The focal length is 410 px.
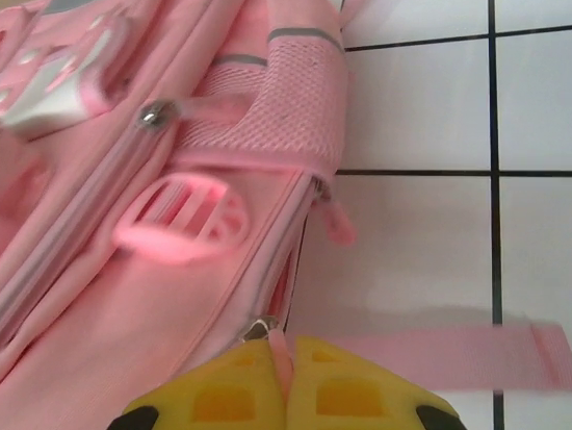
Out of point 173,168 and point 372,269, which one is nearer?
point 173,168

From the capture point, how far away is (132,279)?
13.5 cm

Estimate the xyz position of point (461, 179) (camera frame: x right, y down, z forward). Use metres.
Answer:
(0.093, -0.019, 0.220)

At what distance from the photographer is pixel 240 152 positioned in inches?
6.18

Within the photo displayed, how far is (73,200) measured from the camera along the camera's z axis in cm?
13.6

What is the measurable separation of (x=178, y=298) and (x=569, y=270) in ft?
0.56

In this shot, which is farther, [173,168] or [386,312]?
[386,312]

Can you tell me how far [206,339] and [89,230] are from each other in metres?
0.06

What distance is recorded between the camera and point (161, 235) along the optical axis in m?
0.13

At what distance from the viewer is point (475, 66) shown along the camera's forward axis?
0.816 ft

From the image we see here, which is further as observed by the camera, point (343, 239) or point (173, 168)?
point (343, 239)

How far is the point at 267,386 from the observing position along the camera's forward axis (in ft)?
0.23

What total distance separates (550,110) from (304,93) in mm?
143

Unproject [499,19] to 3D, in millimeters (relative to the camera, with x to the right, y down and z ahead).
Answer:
(135, -123, 258)

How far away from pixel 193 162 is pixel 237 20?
0.11 m

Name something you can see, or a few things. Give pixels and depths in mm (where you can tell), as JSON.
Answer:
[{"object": "loose pink strap", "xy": [444, 358], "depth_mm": 181}, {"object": "mesh side pocket", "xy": [267, 114]}, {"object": "small metal slider", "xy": [260, 327]}]

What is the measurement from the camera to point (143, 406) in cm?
6.4

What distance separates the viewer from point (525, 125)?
22.2 centimetres
